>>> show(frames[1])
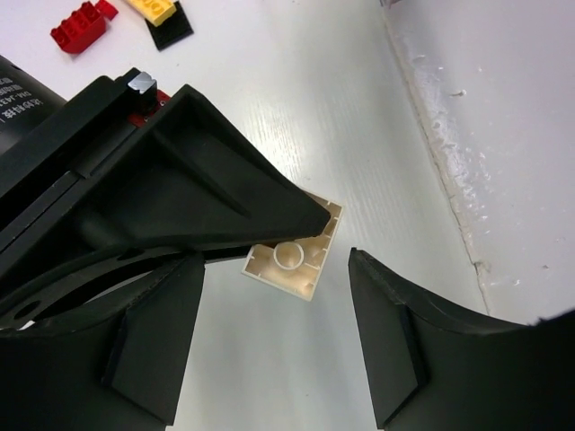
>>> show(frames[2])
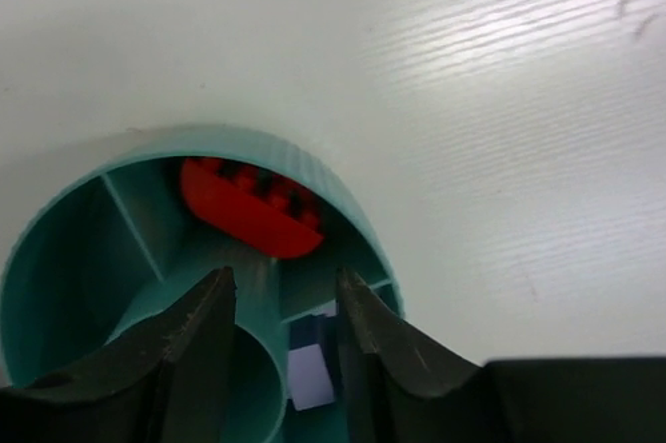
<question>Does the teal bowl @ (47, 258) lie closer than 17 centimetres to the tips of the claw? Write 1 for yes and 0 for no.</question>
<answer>1</answer>
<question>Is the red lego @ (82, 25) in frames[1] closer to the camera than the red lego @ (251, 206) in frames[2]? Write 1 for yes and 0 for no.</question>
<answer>0</answer>
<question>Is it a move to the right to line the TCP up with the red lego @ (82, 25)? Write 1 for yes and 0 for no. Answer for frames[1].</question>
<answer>0</answer>
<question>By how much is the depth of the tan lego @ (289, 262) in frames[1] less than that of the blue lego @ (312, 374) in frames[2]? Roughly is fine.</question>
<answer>8 centimetres</answer>
